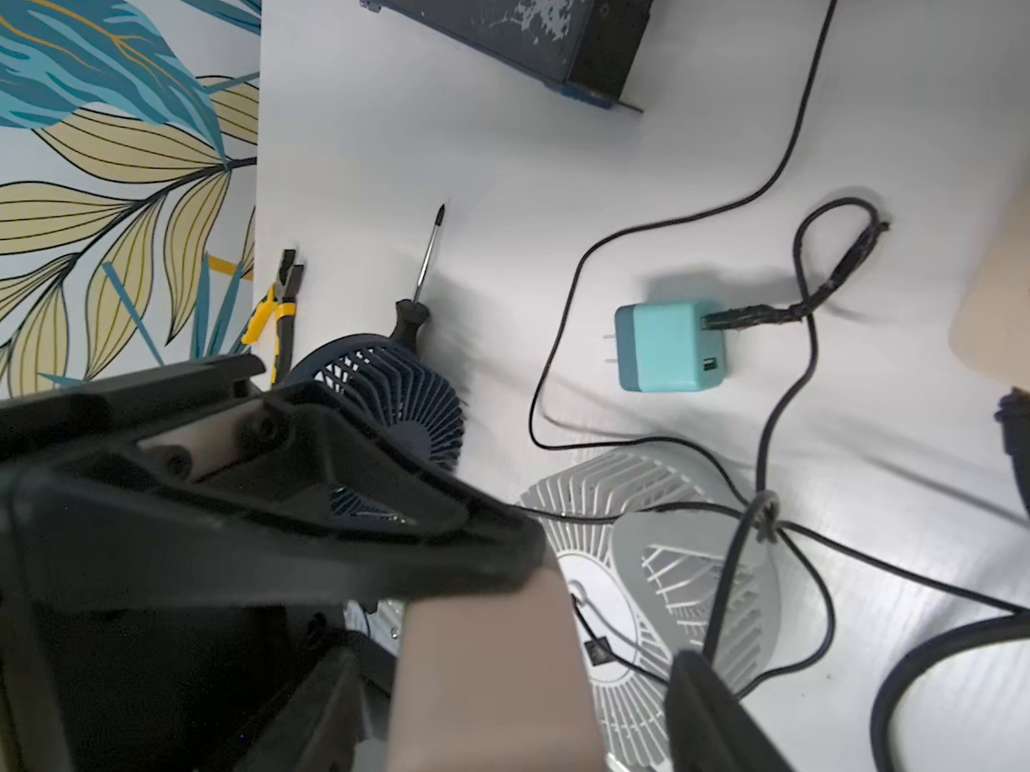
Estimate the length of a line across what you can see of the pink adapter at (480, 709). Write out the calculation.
Physical size ~ 2.5 cm
Endpoints: (392, 709), (595, 709)
Size in the image = 595 - 392 = 203 px
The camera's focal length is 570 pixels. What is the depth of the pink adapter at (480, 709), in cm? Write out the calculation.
Depth = focal length * physical size / size in the image = 570 * 2.5 / 203 = 7.0 cm
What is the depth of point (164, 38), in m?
0.63
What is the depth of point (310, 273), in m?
0.59
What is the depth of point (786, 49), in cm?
24.5
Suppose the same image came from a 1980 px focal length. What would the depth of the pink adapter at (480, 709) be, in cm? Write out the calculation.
Depth = focal length * physical size / size in the image = 1980 * 2.5 / 203 = 24.4 cm
